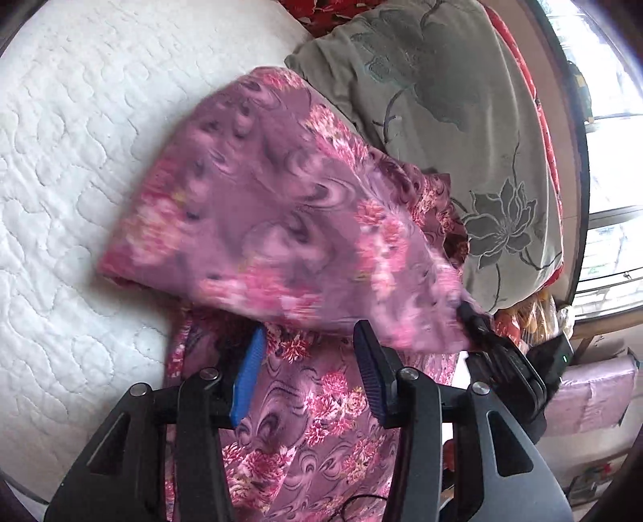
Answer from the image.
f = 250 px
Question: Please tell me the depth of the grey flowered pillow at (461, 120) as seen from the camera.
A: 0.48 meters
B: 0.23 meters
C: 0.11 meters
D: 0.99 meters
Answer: B: 0.23 meters

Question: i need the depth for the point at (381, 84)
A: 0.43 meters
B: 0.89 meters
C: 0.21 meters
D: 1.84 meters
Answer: C: 0.21 meters

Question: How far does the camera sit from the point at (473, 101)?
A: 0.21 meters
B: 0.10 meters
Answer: A: 0.21 meters

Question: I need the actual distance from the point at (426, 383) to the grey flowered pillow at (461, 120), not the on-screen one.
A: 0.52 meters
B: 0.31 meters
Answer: B: 0.31 meters

